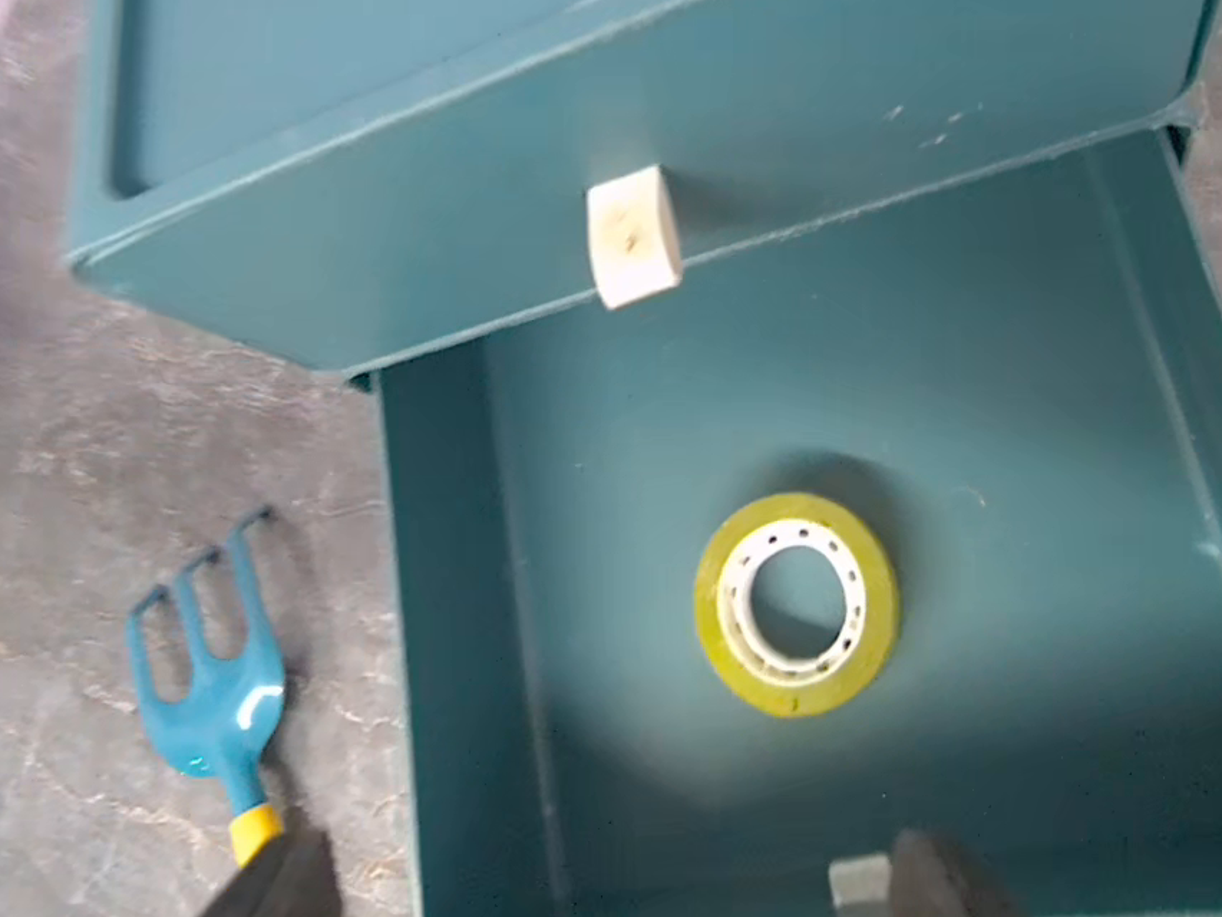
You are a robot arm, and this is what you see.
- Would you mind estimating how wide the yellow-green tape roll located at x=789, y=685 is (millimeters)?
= 48
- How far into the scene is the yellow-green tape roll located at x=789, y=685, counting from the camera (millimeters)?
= 227
